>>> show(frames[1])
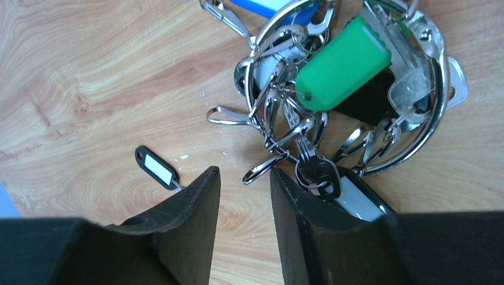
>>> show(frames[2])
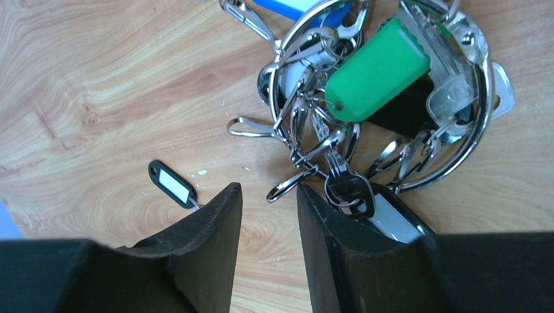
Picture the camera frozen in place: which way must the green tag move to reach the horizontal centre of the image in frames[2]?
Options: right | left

left

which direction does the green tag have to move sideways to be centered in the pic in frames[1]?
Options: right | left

left

